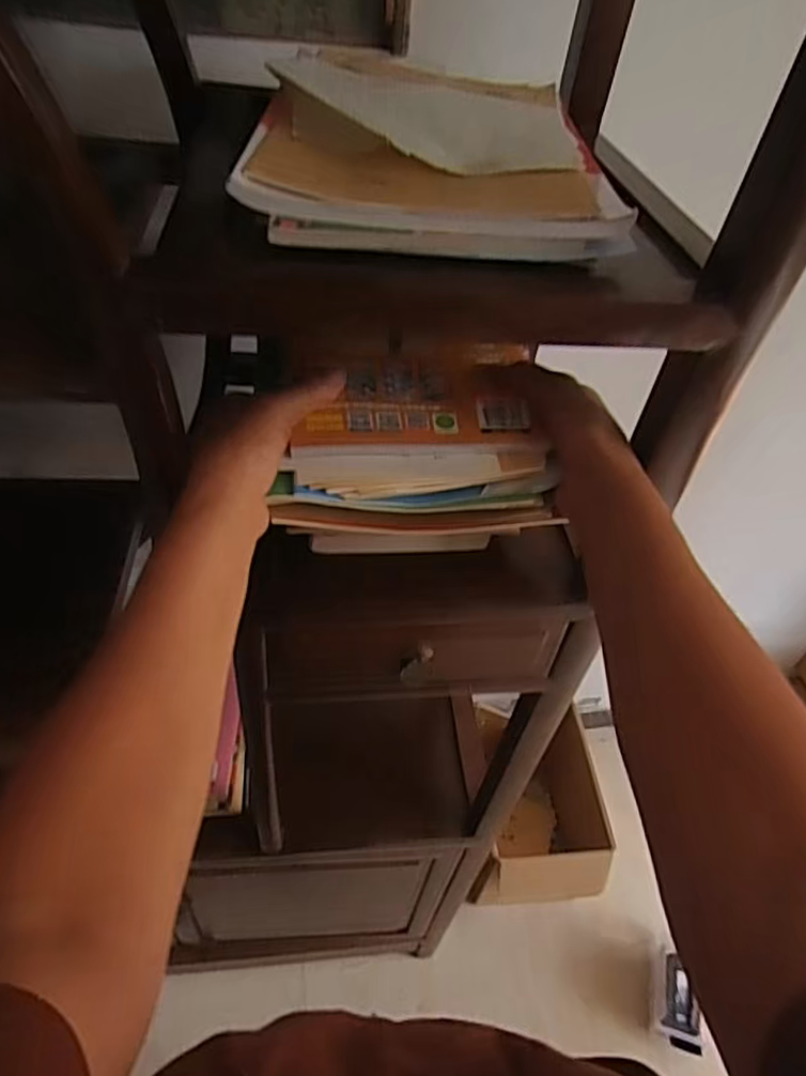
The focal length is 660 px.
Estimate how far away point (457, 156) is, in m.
0.414
